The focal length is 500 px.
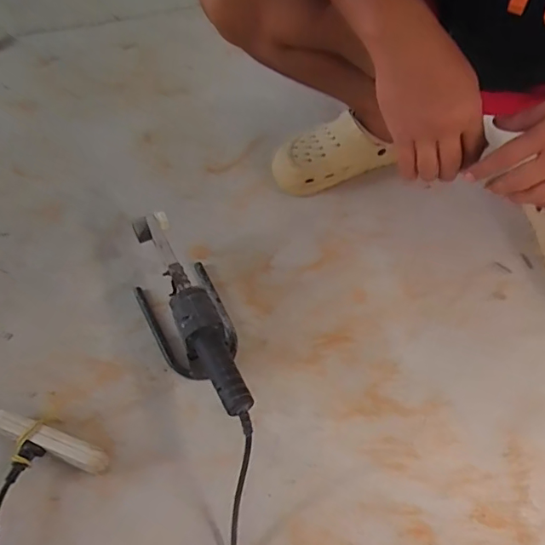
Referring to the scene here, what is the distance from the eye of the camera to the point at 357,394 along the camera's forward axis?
0.676 m

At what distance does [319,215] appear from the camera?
0.832 metres

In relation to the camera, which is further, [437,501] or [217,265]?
[217,265]

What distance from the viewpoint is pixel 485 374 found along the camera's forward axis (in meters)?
0.706

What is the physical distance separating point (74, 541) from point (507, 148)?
0.625m

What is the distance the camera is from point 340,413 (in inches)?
26.01

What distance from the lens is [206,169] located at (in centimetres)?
90.5

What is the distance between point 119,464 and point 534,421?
1.790 ft

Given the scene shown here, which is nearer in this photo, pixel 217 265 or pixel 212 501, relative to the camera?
pixel 212 501

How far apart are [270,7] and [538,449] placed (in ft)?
2.108

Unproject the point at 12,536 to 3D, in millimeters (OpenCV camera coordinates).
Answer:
(-297, 301, 572)

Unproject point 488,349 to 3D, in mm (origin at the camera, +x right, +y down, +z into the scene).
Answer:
(312, 111, 725)

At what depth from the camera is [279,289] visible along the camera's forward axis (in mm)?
753

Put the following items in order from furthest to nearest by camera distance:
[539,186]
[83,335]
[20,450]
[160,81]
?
[160,81] > [83,335] > [20,450] > [539,186]

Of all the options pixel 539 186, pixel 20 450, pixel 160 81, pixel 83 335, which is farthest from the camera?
pixel 160 81

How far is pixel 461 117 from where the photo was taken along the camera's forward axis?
46.0 centimetres

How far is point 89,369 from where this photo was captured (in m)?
0.681

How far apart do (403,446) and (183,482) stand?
0.280 metres

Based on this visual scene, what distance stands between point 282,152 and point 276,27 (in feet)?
0.934

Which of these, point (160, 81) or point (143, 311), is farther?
point (160, 81)

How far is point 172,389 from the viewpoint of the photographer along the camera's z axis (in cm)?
67.9

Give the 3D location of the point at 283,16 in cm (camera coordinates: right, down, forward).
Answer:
(1.3, -29.4, 57.6)

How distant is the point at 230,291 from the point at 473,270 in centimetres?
38.4
